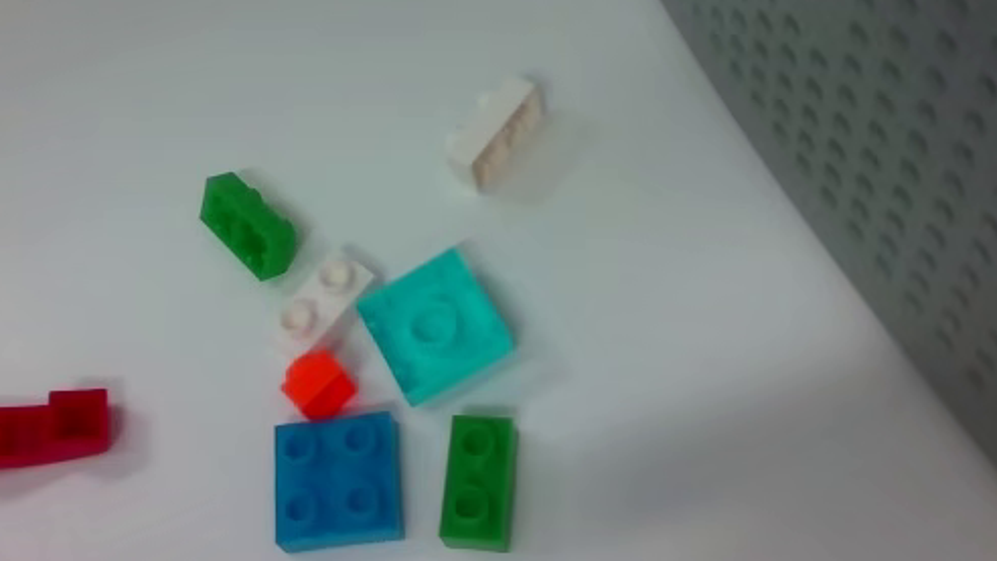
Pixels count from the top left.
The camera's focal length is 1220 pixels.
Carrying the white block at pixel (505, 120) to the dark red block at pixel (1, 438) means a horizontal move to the left in the frame.
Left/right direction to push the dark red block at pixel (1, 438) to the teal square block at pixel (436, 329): right.
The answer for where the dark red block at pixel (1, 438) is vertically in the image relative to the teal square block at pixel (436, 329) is down.
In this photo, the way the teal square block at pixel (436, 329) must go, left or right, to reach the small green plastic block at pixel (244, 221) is left.
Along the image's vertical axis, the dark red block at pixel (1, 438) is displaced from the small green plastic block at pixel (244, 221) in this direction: down.
